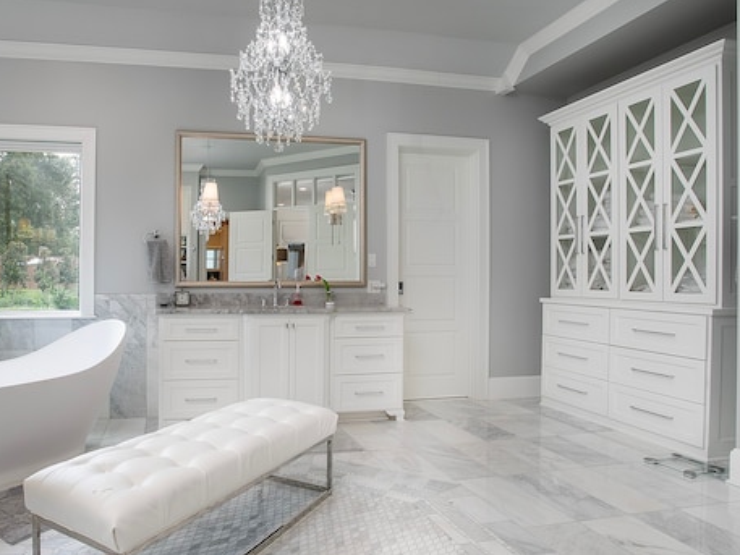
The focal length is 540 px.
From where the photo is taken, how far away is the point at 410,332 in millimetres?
4693

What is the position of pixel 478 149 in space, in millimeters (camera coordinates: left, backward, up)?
(-924, -4802, 1101)

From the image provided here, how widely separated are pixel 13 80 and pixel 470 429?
13.5 feet

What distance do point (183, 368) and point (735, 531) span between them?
10.1 ft

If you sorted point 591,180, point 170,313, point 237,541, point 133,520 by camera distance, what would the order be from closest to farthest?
point 133,520 → point 237,541 → point 170,313 → point 591,180

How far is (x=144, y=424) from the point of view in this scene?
3.72 metres

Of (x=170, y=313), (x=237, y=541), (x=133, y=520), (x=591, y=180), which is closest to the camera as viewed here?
(x=133, y=520)

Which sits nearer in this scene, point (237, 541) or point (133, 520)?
point (133, 520)

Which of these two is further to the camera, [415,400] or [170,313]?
[415,400]

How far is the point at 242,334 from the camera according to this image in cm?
368

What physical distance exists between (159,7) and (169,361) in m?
2.49

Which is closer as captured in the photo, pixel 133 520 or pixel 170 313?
pixel 133 520

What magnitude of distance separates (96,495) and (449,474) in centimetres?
191

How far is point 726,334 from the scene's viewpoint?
127 inches

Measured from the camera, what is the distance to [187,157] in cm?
405

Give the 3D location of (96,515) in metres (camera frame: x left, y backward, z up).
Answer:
(0.76, -1.41, -0.66)

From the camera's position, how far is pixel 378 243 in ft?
14.6

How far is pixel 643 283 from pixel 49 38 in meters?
4.49

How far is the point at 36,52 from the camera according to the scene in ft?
12.3

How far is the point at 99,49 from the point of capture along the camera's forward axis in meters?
3.86

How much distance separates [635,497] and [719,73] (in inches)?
92.9

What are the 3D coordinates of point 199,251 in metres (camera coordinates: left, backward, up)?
(1.32, -4.05, 0.20)

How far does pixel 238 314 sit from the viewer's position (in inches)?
145
